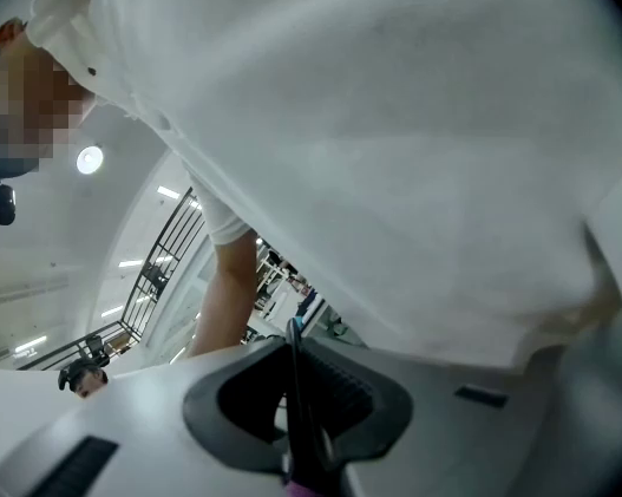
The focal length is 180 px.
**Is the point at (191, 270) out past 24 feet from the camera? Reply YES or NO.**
NO

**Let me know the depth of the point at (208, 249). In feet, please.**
10.9 feet from the camera.

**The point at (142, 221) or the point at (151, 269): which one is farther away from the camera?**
Farther: the point at (142, 221)

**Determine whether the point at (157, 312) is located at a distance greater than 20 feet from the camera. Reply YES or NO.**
NO

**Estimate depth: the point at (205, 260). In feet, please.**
I'd say 10.9 feet.

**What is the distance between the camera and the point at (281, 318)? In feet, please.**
It's about 4.8 feet away.

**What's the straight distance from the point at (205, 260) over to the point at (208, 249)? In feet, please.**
Estimated: 0.8 feet.

